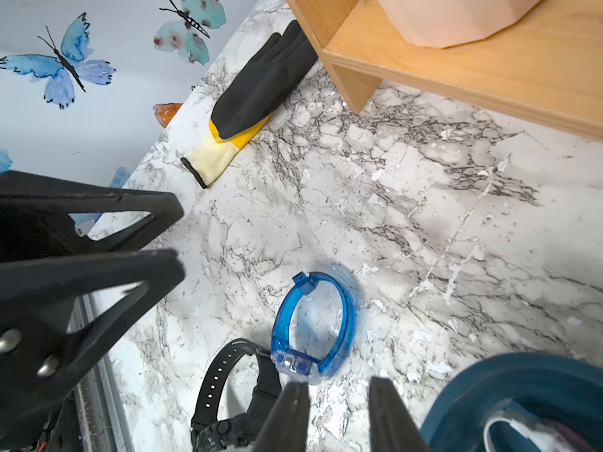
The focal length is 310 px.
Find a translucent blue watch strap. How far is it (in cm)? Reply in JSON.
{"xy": [294, 362], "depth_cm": 22.4}
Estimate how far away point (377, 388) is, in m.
0.087
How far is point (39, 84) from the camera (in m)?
0.479
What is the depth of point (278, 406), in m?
0.080
